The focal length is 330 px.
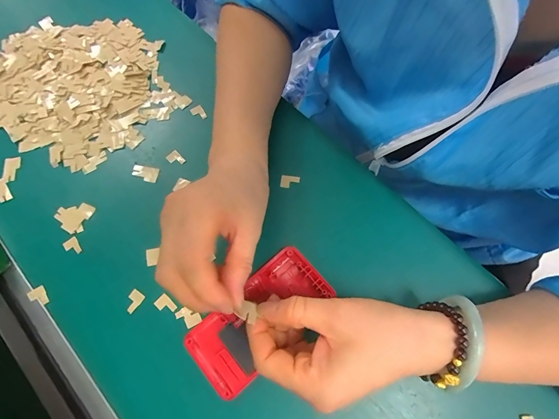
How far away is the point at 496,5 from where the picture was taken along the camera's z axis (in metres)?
0.163

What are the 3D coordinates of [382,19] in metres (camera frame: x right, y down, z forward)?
(0.074, -0.138, 0.236)

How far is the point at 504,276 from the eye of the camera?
0.478 m

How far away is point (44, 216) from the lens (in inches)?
12.29

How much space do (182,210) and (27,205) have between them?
22.9cm

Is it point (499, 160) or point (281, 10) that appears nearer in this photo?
point (499, 160)

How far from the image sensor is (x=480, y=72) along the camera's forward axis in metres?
0.198

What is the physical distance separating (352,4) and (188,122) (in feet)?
0.635

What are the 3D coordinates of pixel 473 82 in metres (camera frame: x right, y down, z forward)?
(0.121, -0.079, 0.202)

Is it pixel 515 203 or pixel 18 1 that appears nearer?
pixel 515 203

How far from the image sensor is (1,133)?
13.84 inches

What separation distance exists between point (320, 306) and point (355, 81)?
23.8 centimetres

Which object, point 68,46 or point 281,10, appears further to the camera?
point 68,46

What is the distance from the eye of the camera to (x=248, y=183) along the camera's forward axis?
0.744 feet

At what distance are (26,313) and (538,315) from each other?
415 millimetres

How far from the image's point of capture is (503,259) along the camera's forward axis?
399 mm

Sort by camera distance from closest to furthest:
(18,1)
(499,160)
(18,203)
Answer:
1. (499,160)
2. (18,203)
3. (18,1)

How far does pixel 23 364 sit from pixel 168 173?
0.213 metres

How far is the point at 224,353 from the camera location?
26.4 cm

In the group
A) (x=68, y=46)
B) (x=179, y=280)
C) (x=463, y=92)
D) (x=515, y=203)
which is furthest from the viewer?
(x=68, y=46)

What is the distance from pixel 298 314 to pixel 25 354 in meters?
0.262

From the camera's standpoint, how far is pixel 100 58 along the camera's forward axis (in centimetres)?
37.4

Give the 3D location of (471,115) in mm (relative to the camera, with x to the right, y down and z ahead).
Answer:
(115, -56, 195)
